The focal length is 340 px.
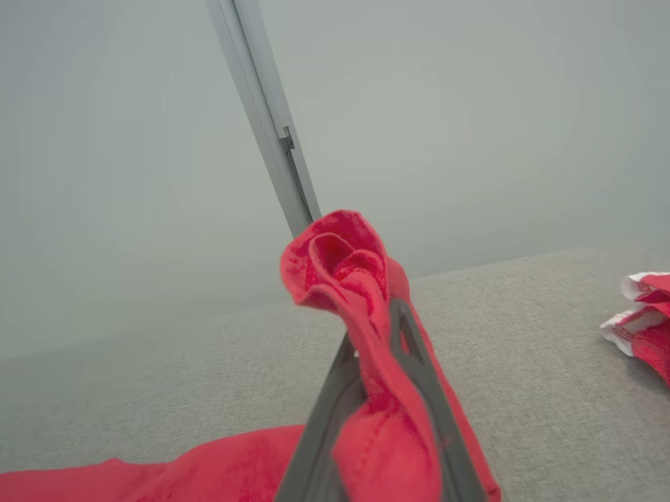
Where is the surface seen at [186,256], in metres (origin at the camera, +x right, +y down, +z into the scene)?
(-0.287, 0.013, 0.705)

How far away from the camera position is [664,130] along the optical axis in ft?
1.67

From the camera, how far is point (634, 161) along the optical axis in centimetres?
53.4

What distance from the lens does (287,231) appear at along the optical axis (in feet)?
2.17

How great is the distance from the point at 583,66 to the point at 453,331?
50.1 centimetres

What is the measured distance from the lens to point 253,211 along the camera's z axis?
2.140ft

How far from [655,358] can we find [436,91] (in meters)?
0.48

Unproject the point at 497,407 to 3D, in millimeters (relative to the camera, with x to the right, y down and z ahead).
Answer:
(95, 93, 187)

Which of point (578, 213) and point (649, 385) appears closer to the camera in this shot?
point (649, 385)

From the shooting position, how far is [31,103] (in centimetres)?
61.0

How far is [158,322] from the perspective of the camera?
781 mm

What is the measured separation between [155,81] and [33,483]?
1.816 feet

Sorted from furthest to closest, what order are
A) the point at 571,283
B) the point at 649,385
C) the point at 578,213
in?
the point at 578,213
the point at 571,283
the point at 649,385

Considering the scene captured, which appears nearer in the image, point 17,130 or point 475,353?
point 475,353

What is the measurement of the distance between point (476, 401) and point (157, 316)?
0.74 metres

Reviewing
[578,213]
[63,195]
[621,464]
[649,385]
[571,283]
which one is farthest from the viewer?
[63,195]

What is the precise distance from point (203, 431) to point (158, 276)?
57.0cm

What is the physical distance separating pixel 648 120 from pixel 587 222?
0.604 ft

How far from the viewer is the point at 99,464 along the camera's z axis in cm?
22.2

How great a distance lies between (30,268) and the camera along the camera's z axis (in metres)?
0.75

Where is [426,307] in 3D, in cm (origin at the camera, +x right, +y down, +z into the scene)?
(8.1, 5.0, 30.0)

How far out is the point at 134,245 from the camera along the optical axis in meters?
0.70

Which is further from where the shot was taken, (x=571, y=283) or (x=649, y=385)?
(x=571, y=283)
